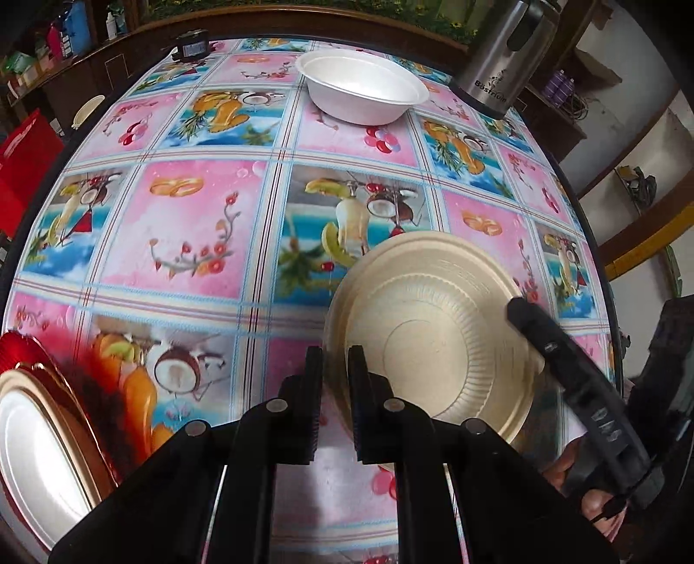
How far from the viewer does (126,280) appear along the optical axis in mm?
155

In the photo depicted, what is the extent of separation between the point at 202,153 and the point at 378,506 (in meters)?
0.320

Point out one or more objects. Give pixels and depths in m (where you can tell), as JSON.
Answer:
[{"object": "beige ribbed bowl", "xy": [434, 334], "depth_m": 0.161}, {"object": "steel thermos", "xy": [503, 52]}]

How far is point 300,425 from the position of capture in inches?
2.91

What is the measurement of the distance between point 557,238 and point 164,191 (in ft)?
1.494

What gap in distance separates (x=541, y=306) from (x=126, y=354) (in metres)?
0.365

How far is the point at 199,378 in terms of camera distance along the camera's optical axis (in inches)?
5.65

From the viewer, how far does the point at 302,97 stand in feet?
0.871

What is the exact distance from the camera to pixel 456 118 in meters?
0.319

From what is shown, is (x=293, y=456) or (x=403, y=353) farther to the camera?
(x=403, y=353)

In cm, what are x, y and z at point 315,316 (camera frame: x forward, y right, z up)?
(17.2, -1.2, -2.1)

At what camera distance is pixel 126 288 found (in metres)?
0.153

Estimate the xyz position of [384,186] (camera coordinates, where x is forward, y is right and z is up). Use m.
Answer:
(0.225, 0.045, 0.087)

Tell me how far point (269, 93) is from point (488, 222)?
0.968 ft

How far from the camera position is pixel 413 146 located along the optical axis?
0.259 metres

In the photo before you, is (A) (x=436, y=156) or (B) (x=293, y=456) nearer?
(B) (x=293, y=456)

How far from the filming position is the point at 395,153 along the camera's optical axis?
248 millimetres
